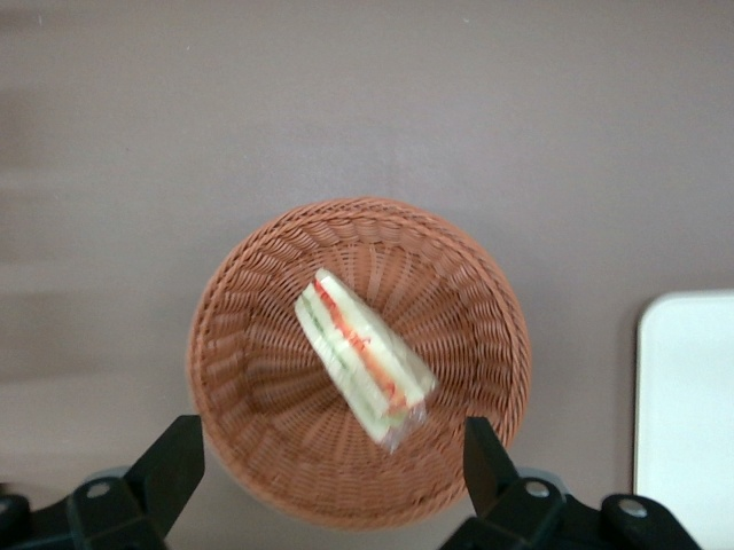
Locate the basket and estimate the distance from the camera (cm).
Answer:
(252, 344), 42.0 cm

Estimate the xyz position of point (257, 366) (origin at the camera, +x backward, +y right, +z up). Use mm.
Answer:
(-422, -107, -81)

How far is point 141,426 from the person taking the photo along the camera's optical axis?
0.442 m

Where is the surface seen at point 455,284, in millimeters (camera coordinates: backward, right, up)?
(-404, 78, -3)

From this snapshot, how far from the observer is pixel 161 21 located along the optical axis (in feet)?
1.314

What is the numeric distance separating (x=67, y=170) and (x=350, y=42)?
0.290 metres

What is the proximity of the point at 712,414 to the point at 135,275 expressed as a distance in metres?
0.577

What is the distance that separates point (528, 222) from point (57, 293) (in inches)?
17.95

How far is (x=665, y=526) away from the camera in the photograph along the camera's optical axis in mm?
90

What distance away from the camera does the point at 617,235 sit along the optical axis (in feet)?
1.368

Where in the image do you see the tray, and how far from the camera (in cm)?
[689,413], 43.3 cm

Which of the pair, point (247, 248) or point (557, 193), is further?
point (557, 193)

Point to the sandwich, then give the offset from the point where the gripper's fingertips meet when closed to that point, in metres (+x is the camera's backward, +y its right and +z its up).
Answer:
[361, 369], offset (-0.163, 0.006, -0.013)

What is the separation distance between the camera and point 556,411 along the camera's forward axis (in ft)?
1.430

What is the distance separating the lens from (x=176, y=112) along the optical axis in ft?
1.341

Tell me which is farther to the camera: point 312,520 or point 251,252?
point 312,520

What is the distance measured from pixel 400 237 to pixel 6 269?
1.247 ft

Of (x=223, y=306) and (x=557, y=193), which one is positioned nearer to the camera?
(x=223, y=306)

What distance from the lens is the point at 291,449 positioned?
0.427m

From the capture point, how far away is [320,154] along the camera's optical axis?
0.411m
